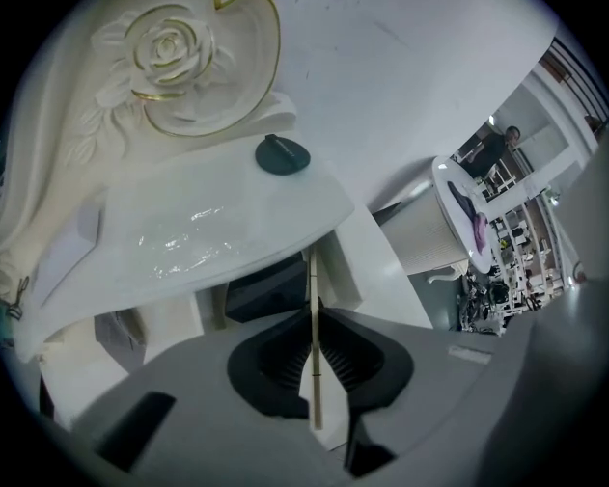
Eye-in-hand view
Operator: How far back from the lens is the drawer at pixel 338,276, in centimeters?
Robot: about 15 centimeters
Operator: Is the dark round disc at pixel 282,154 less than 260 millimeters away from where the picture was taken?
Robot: yes
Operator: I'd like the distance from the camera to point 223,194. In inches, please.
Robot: about 4 inches
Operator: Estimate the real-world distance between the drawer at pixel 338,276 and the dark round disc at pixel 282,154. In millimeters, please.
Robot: about 133 millimeters
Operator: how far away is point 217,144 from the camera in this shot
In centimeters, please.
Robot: about 12 centimeters
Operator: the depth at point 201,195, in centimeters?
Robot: about 10 centimeters
